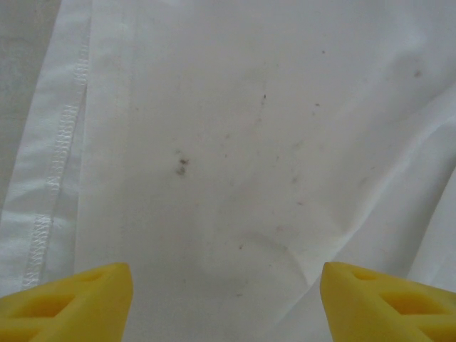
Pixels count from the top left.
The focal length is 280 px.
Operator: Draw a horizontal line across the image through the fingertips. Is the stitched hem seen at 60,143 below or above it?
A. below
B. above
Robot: B
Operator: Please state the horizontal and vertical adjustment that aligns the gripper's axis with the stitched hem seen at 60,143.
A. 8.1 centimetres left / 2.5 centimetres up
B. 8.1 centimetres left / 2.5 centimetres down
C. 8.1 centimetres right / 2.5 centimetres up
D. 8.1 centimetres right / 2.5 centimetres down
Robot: A
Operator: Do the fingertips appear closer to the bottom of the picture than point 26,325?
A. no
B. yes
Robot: A
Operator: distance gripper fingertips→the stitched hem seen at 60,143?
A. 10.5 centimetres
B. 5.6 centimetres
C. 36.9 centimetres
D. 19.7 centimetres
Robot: A
